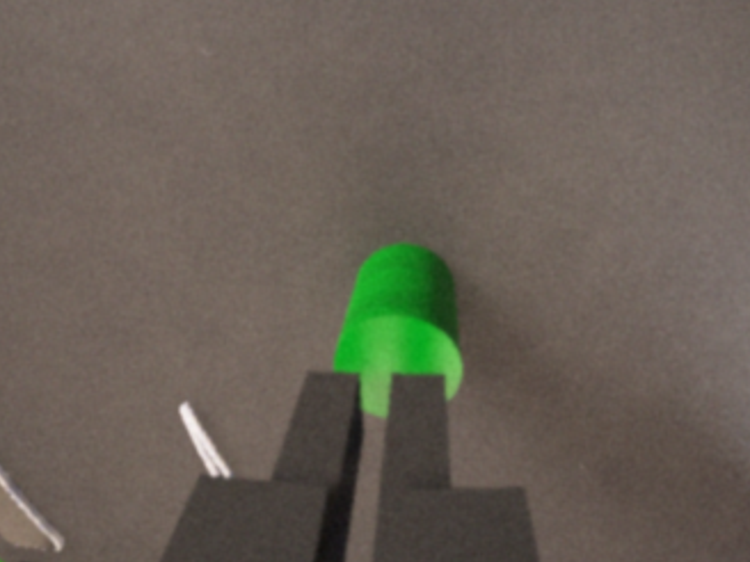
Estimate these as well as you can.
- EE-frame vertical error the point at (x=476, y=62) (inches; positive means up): 3
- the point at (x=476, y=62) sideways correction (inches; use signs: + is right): 1
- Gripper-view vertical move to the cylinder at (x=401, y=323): up
